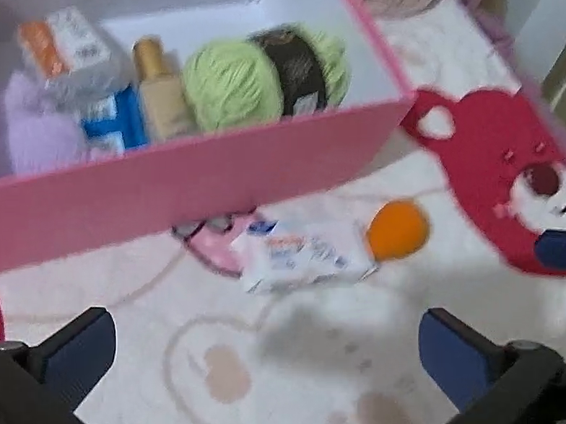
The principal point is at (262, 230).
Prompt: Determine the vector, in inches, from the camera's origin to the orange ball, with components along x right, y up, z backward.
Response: [3.5, -1.0, -14.5]

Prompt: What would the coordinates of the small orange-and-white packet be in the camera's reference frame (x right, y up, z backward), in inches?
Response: [-5.6, 4.4, -14.2]

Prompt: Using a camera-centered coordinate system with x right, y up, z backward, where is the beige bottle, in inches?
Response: [-2.8, 2.9, -14.6]

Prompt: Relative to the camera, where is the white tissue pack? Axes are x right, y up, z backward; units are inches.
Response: [1.0, -1.5, -13.8]

